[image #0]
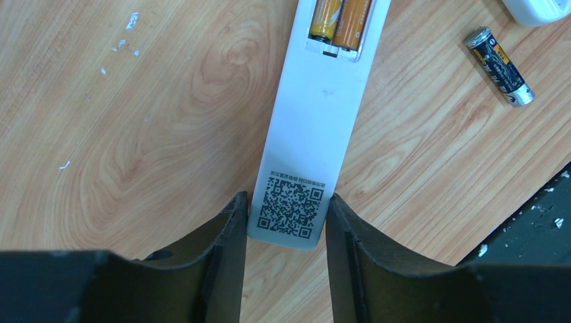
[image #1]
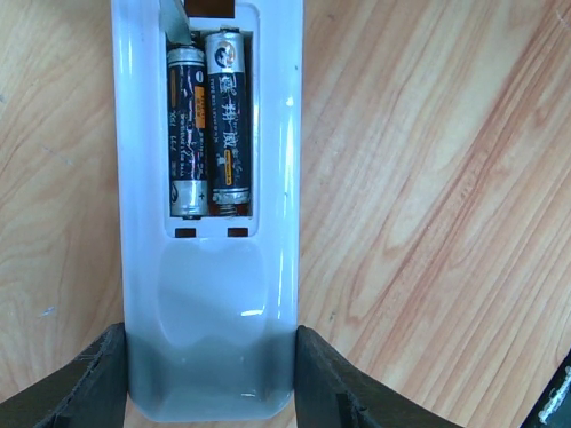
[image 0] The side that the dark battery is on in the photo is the right.
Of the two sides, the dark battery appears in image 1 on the left.
